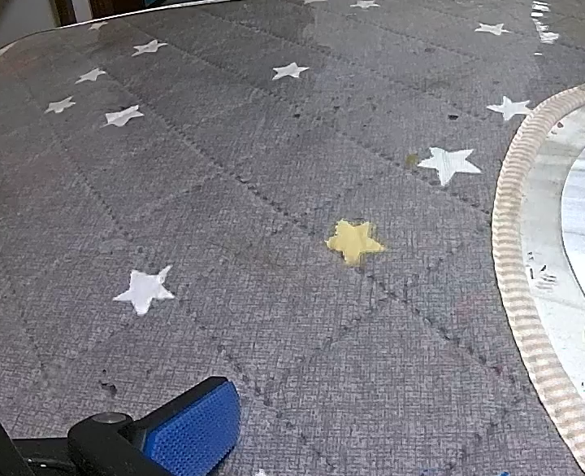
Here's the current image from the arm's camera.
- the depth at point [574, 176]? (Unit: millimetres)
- about 209mm
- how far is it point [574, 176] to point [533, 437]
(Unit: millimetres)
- about 120mm
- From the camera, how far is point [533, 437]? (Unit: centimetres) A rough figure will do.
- about 13cm
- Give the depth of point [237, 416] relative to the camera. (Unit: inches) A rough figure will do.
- about 5in
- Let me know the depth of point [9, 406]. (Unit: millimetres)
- about 159mm
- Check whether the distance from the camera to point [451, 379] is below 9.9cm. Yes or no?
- no
